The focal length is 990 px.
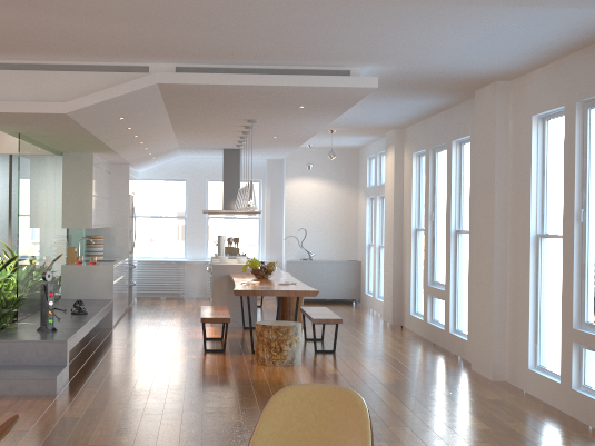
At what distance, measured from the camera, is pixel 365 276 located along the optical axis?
16.7 m

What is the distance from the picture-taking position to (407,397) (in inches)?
317

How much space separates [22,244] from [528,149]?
16.6 feet

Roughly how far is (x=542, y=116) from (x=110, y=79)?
359 centimetres

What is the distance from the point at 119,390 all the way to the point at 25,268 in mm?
2587

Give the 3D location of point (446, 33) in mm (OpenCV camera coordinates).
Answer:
(1008, -1282, 6747)

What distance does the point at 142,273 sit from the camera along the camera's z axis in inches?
695

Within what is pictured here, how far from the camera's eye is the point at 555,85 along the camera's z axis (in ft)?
25.7

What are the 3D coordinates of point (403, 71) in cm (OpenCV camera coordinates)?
(90, -129, 846)

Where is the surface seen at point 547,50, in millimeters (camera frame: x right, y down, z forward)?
(1843, -1272, 7379)

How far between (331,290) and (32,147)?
7762 mm

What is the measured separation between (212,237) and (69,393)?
1012 cm

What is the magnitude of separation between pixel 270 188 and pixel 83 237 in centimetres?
484

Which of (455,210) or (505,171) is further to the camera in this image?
(455,210)

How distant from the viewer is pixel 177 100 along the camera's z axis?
359 inches

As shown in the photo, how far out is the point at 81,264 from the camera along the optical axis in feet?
42.5

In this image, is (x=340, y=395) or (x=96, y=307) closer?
(x=340, y=395)

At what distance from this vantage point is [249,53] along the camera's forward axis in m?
7.59

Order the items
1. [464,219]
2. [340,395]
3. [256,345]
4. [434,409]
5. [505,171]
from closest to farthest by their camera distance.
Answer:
[340,395] → [434,409] → [505,171] → [256,345] → [464,219]

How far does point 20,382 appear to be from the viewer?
7.77 m

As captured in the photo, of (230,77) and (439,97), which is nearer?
(230,77)

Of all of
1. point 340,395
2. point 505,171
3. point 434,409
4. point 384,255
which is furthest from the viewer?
point 384,255

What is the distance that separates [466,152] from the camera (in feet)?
35.7
